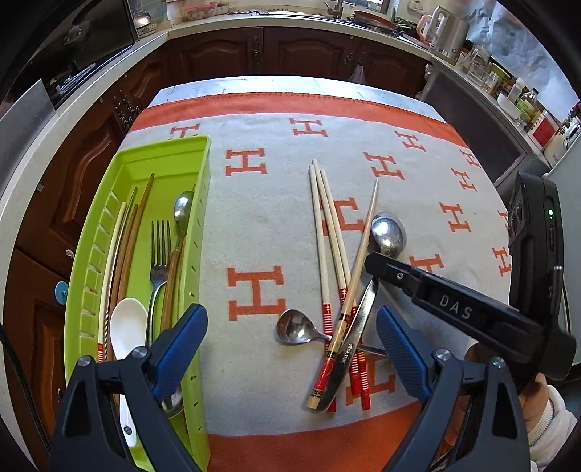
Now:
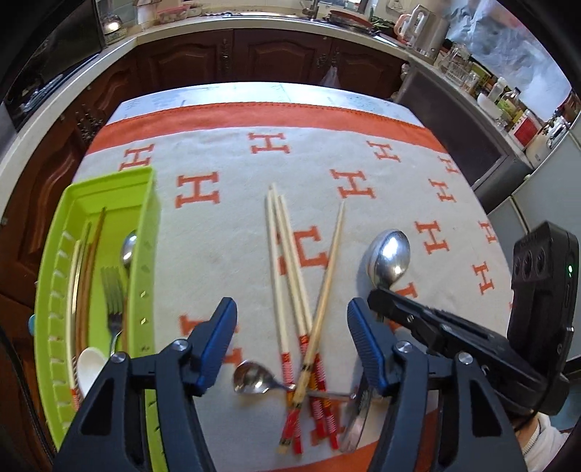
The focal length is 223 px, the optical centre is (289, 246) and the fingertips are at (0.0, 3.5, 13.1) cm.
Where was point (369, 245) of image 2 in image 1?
[400, 217]
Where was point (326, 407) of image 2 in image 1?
[362, 361]
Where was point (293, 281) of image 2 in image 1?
[335, 242]
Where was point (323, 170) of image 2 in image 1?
[358, 152]
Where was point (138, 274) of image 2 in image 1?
[194, 225]
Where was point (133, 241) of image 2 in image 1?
[183, 202]
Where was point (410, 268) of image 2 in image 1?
[437, 242]
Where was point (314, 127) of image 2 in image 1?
[347, 117]
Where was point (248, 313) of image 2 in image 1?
[293, 267]
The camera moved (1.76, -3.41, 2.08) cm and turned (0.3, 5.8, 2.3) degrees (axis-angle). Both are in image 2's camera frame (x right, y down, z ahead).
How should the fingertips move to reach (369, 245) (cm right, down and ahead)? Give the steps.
Same point in image 1: (400, 217)
Lens distortion: too large to triangulate
Estimated depth ≈ 21.6 cm
Right of the camera ≈ 8.1 cm
Down from the camera ≈ -0.1 cm
Offset = (right, down, depth) − fingertips = (8.1, -0.1, 21.6) − (0.0, 3.5, 13.1) = (8.1, -3.6, 8.5) cm
Would closing now pinch that exact spot? no
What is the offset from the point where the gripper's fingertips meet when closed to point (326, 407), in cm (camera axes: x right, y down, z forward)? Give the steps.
Same point in image 1: (362, 361)
Lens distortion: too large to triangulate
Estimated depth ≈ 14.1 cm
Right of the camera ≈ 3.0 cm
Down from the camera ≈ 12.7 cm
Offset = (right, down, depth) − fingertips = (3.0, 12.7, 14.1) − (0.0, 3.5, 13.1) = (3.0, 9.2, 1.0) cm
Would closing now pinch that exact spot? no
